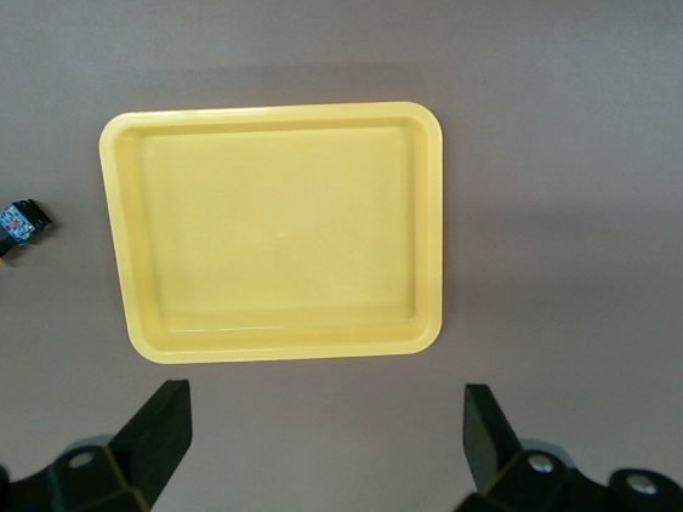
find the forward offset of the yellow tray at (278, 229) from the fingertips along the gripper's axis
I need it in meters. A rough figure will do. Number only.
0.34
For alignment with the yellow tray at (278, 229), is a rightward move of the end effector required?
Nope.
